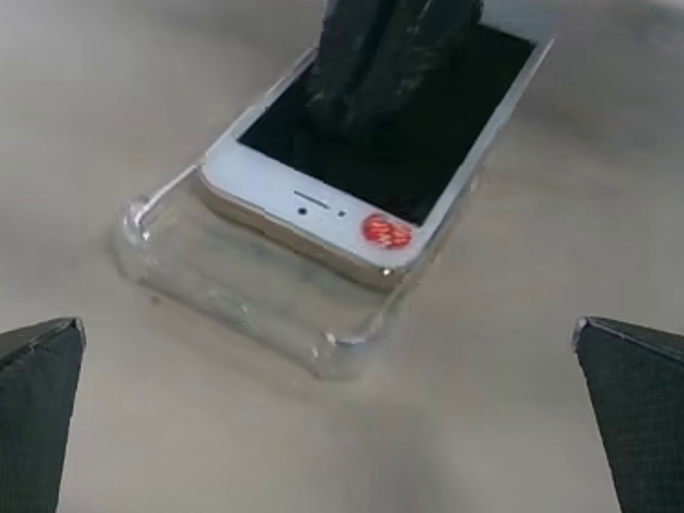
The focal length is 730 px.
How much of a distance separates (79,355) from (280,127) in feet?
0.29

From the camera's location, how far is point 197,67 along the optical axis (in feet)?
0.65

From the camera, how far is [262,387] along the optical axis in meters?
0.13

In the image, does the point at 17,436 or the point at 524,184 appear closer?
the point at 17,436

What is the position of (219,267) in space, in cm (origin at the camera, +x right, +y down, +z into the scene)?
(-2.6, 0.2, 15.0)

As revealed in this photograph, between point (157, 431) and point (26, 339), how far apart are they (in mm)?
45

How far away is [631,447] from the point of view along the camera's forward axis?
89 mm

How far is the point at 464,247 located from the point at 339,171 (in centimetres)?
3.7

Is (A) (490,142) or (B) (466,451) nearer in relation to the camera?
(B) (466,451)

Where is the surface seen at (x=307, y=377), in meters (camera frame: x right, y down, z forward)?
(-0.007, 0.023, 0.139)

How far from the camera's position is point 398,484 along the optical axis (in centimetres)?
12.5

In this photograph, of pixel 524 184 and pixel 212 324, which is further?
pixel 524 184

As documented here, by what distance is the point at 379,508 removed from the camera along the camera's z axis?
0.12 meters

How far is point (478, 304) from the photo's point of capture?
165 mm

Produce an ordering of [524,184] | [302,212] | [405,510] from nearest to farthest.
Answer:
[405,510] → [302,212] → [524,184]

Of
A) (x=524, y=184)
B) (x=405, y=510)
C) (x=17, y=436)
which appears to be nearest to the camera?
(x=17, y=436)

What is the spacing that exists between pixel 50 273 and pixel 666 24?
263 mm

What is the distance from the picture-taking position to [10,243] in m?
0.14

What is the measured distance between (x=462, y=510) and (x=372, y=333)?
0.132ft

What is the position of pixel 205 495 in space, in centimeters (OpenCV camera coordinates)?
(-2.2, 3.9, 11.5)

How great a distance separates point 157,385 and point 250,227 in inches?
1.70

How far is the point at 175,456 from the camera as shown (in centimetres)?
11.9

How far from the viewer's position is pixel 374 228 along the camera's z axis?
6.08 inches
